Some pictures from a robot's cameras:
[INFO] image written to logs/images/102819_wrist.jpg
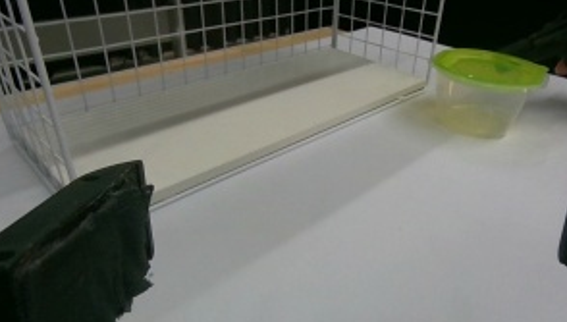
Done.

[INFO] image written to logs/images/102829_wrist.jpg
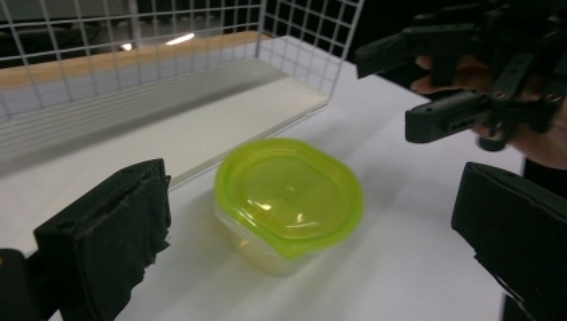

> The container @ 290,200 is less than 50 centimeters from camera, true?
yes
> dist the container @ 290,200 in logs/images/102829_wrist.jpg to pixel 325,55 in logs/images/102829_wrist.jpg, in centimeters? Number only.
46.2
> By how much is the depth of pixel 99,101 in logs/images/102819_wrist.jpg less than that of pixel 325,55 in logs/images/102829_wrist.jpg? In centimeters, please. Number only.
16.3
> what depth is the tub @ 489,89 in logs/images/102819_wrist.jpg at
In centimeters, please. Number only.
36.1
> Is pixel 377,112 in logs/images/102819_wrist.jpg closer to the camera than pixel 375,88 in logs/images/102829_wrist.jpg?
yes
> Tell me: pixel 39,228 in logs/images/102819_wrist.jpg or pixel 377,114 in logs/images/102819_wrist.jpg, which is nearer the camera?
pixel 39,228 in logs/images/102819_wrist.jpg
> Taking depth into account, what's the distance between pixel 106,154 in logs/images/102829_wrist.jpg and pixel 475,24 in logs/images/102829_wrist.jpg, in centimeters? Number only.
30.9
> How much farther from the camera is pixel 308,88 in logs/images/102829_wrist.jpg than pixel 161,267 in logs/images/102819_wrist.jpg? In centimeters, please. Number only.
18.5
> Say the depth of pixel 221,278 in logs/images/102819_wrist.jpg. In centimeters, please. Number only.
24.2
